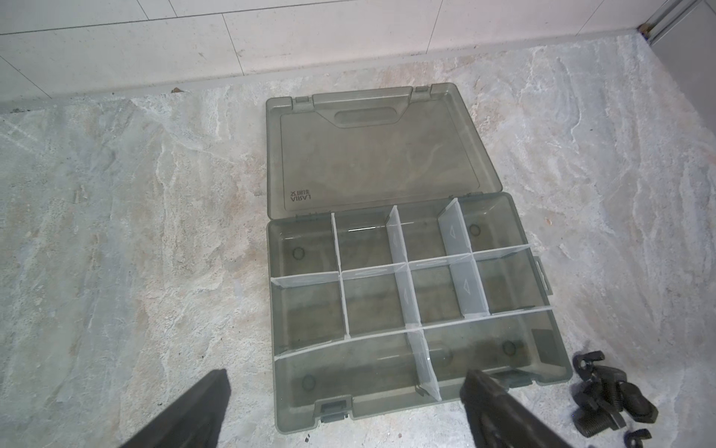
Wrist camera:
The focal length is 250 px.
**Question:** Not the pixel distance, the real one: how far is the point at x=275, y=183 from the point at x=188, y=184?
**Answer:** 12.4 centimeters.

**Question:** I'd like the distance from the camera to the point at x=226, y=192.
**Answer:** 34.6 centimeters.

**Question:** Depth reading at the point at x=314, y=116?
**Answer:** 38.3 centimeters.

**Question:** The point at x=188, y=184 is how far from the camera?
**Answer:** 34.8 centimeters.

